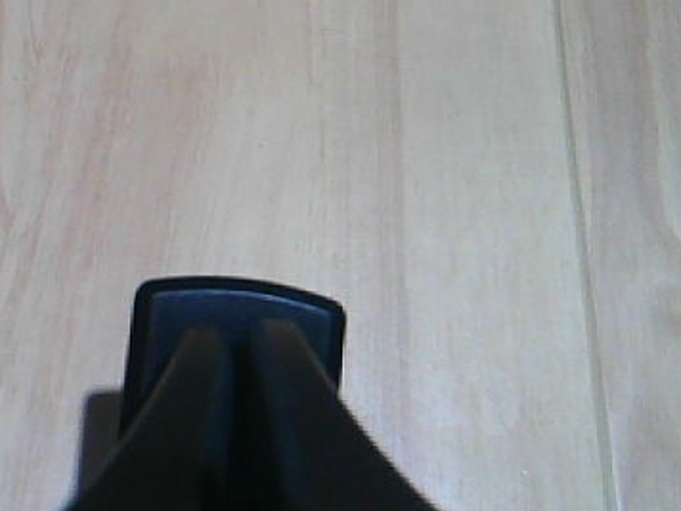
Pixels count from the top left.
distance between the spot at pixel <395, 404> and the desk near <33, 23> ... 136 mm
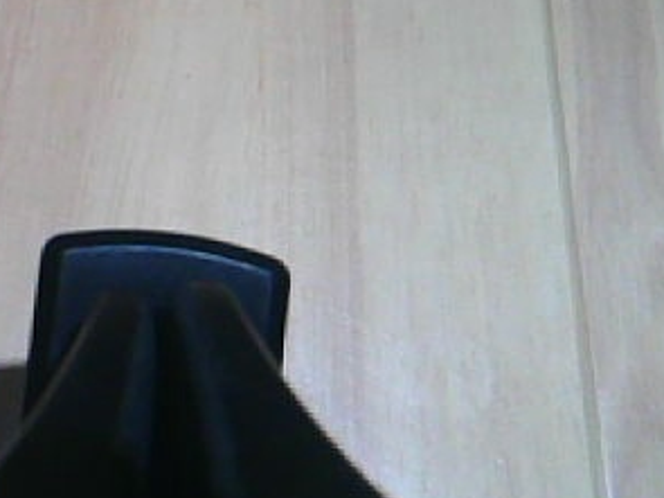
distance between the spot at pixel <16, 350> and the spot at pixel <525, 296> ... 105 mm
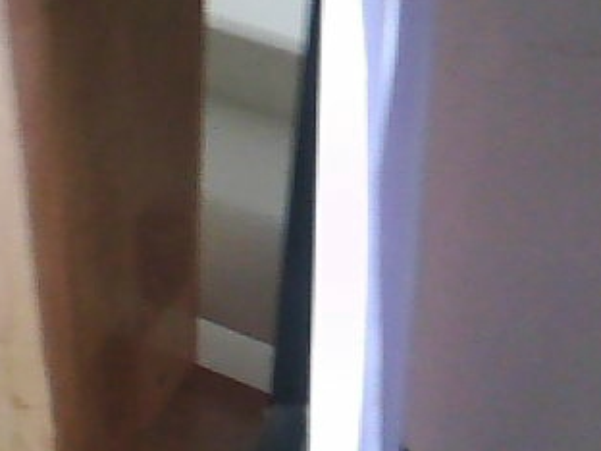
distance between the spot at pixel <576, 417> and the spot at pixel <338, 68> ... 197 mm
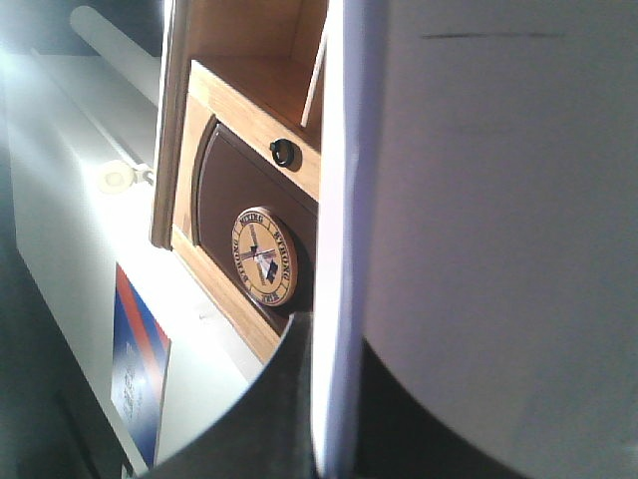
distance between the round emblem near <266, 255> and the spot at pixel <401, 387> ... 817 mm
